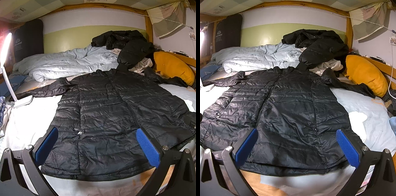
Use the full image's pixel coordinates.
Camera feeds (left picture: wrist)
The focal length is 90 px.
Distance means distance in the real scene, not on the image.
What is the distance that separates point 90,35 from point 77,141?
1168 millimetres

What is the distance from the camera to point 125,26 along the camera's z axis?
94.4cm

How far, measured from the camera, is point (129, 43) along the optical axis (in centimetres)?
73.5

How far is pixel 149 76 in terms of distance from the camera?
1.761 feet

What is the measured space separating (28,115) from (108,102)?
1.152 feet

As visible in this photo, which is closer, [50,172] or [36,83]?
[50,172]

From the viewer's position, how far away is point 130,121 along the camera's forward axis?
254 mm

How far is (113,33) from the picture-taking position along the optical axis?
0.834 m

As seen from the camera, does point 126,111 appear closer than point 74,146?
No

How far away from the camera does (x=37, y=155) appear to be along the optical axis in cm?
5.4

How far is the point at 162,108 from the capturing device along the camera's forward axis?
28.3 centimetres

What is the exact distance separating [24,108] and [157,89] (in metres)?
0.683

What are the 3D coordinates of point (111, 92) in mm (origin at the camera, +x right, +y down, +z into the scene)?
(63, -23, 422)

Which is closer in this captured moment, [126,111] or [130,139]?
[130,139]

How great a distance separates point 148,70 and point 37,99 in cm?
75.2

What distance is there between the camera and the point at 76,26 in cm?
88.9

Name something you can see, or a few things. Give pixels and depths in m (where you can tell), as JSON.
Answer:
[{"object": "orange pillow", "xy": [172, 66], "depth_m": 0.589}, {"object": "crumpled pale duvet", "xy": [69, 63], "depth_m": 0.887}, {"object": "black quilted puffer jacket", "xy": [104, 117], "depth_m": 0.280}, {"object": "lit white desk lamp", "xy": [6, 49]}]

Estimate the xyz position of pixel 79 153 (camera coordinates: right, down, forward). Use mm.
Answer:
(-42, 127, 183)
